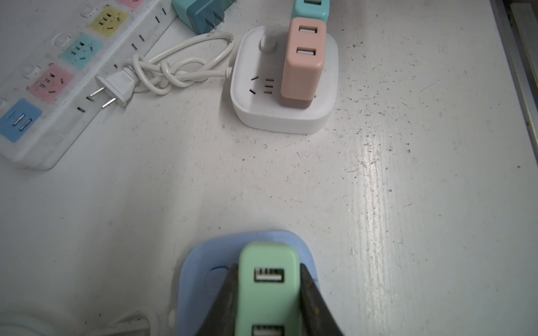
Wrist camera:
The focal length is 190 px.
### With the photo rotated by two full turns, is the long power strip to the left or right of the plug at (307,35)?
left

### Sweeping your eyes across the image from right to left, which do you reach first, the plug or the long power strip?
the plug

